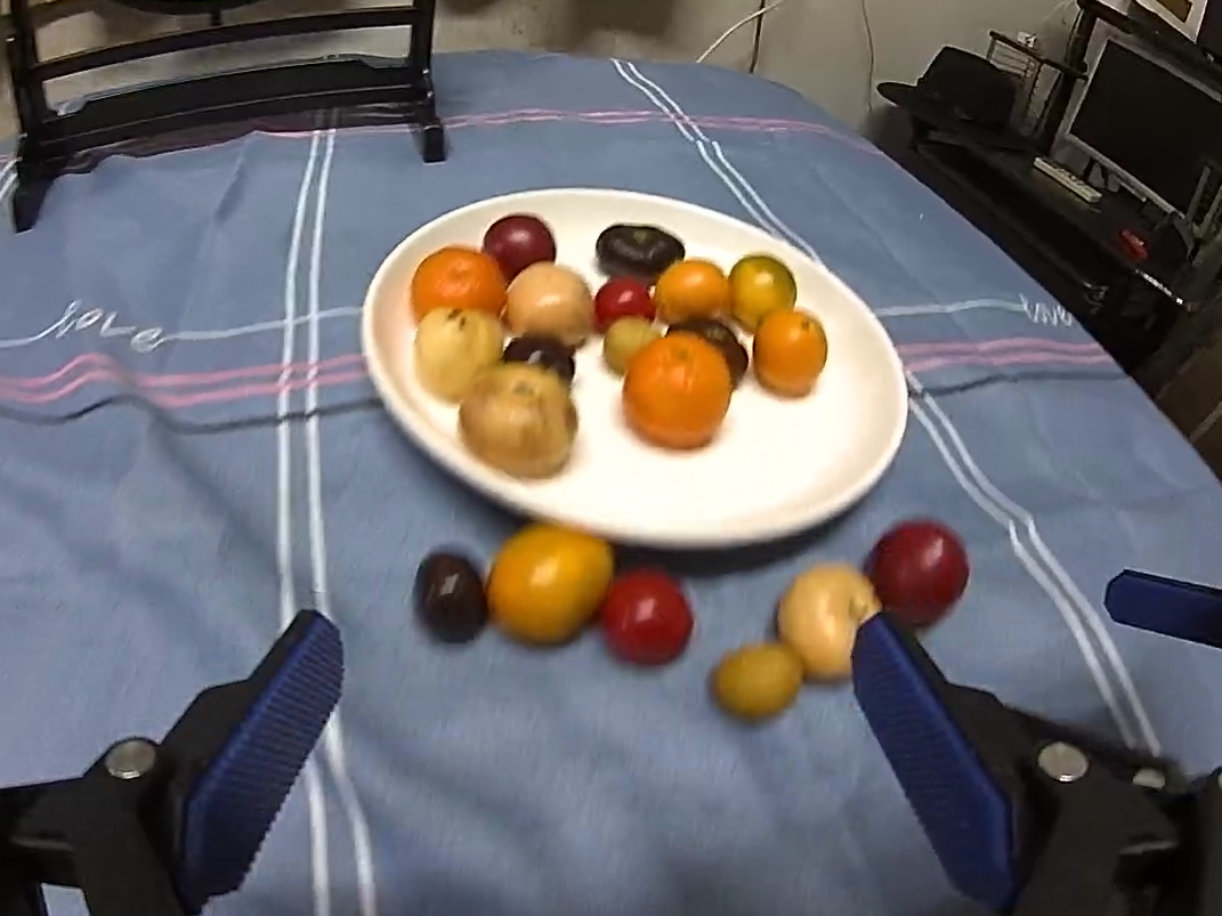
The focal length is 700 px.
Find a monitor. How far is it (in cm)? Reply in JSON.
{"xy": [1142, 118], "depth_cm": 103.1}
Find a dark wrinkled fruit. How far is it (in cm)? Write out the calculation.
Location: (452, 597)
Edge pixels: (440, 552), (459, 644)
Apparent size = sqrt((459 - 440)**2 + (644 - 552)**2) = 94 px
Actual size ~ 3.1 cm
Depth = focal length * actual size / apparent size = 700 * 3.1 / 94 = 23.1 cm
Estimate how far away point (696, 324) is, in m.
0.331
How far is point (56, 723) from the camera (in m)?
0.167
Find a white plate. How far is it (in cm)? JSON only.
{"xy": [787, 463], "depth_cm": 30.0}
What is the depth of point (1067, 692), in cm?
22.5
